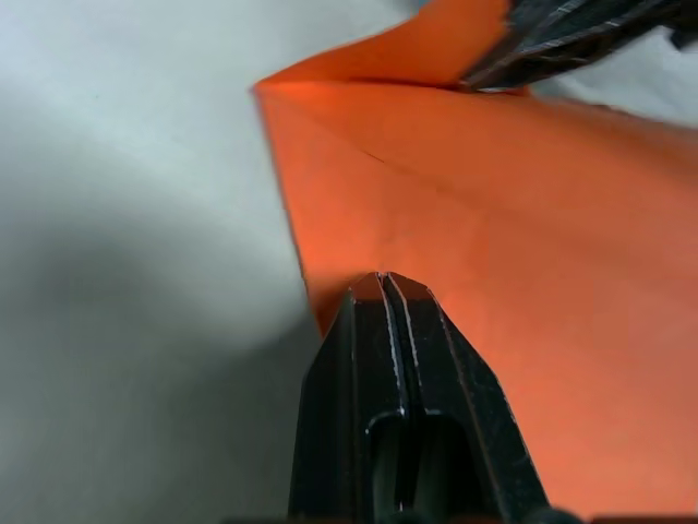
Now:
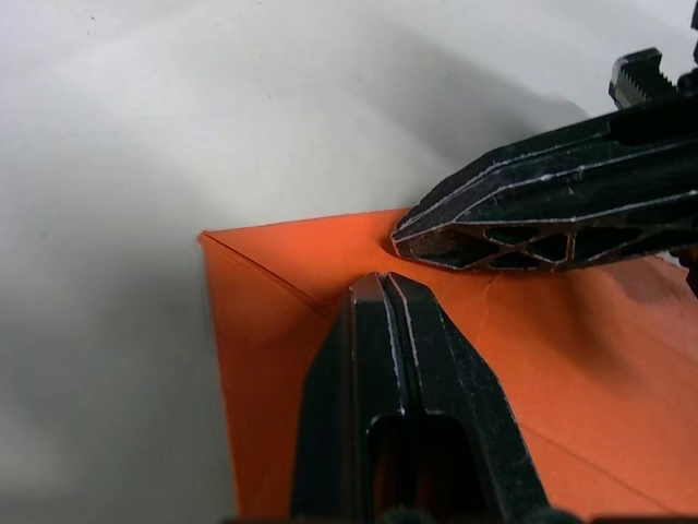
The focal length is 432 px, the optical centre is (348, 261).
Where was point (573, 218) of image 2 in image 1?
moved
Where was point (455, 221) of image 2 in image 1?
moved
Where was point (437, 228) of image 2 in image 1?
moved
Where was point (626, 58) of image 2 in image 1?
out of view
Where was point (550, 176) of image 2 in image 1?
moved
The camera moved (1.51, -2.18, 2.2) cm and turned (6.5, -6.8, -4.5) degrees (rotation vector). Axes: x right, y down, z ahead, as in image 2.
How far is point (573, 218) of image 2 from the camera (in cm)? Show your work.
In image 1: it moved, so can't triangulate
Depth by eye ≈ 8.7 cm
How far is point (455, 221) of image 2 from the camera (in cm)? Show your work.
In image 1: it moved, so can't triangulate
Depth by eye ≈ 9.6 cm
